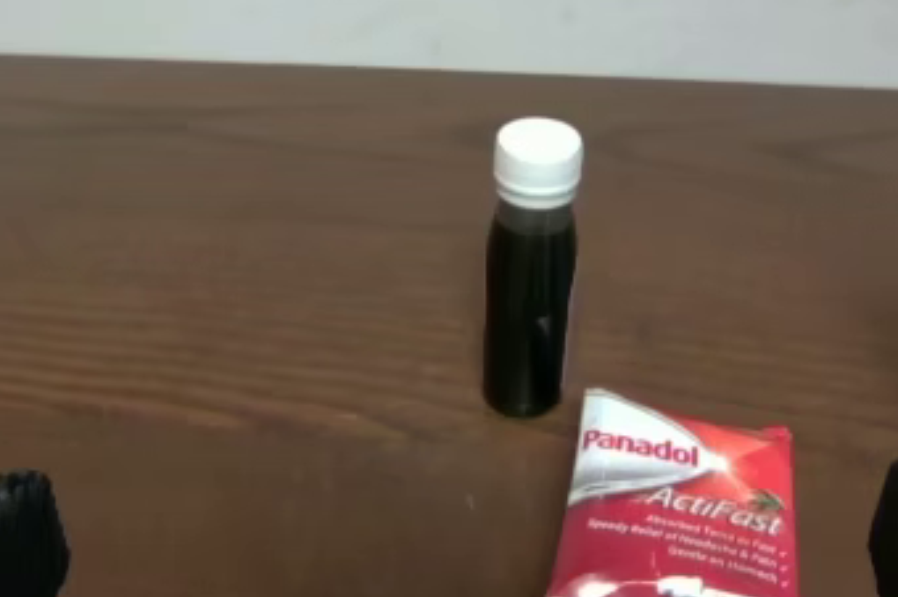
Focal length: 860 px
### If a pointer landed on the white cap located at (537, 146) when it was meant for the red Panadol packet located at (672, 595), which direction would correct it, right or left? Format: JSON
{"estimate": "right"}

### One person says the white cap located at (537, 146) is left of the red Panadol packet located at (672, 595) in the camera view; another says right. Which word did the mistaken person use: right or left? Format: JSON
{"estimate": "right"}

